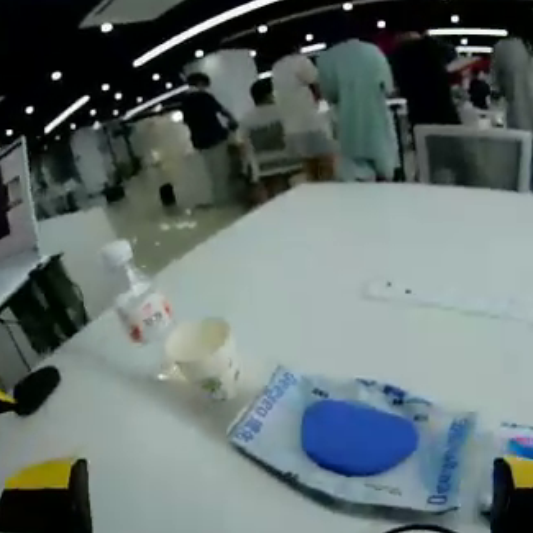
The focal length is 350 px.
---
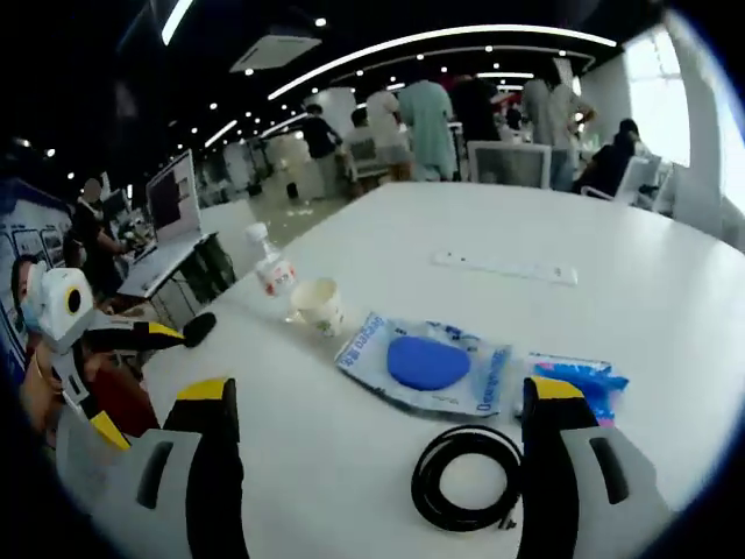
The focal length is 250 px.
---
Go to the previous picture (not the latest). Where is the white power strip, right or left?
Right
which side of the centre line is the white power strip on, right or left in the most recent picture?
Right
